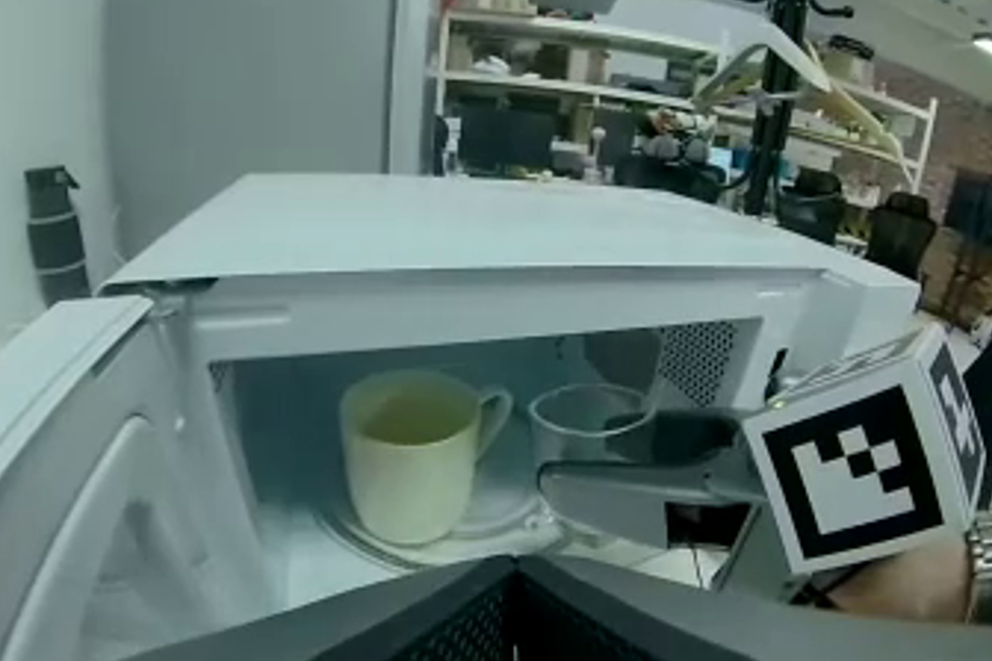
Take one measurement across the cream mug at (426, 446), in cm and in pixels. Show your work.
Real span ≈ 11.1 cm
Opposite edges: (426, 373), (426, 541)
Span in the image = 541 - 373 = 168 px
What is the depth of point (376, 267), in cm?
14.8
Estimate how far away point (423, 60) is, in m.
0.609
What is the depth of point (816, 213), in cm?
251.8
